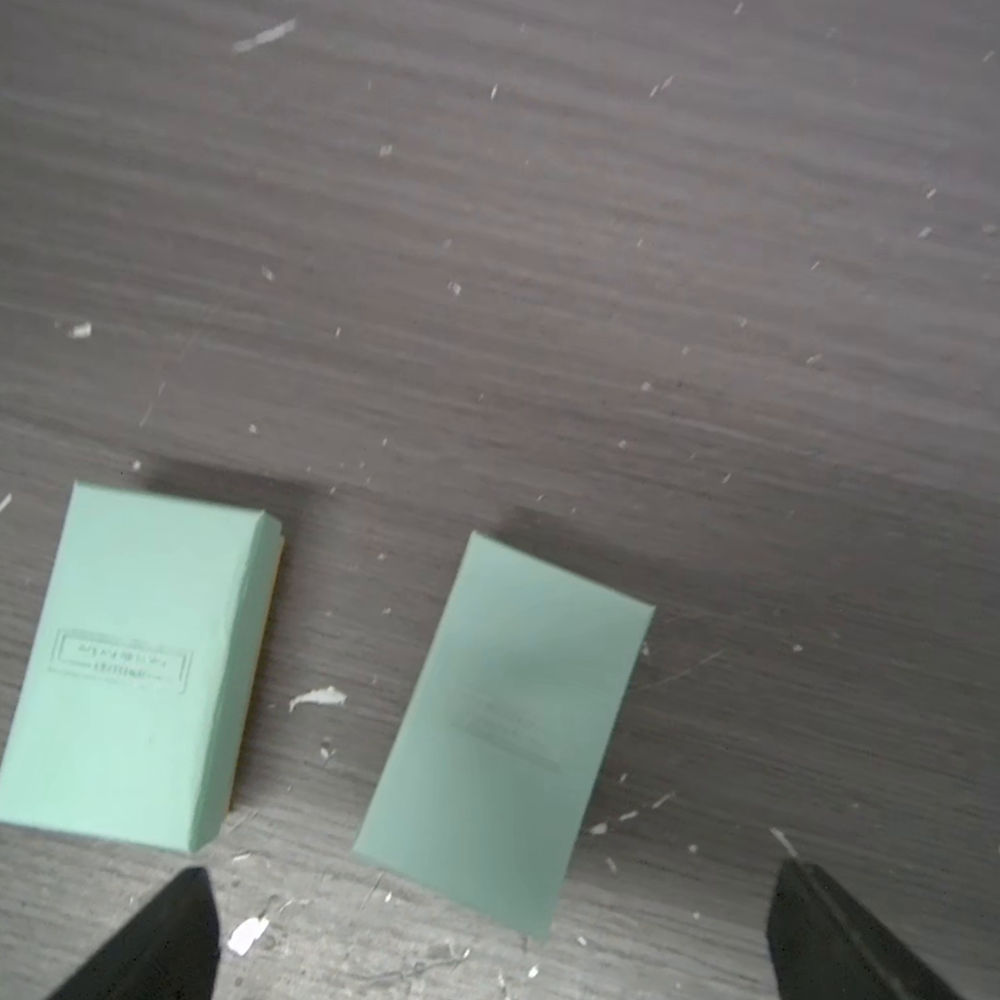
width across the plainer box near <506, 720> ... 1.9 inches.
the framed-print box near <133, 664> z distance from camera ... 6.5 inches.
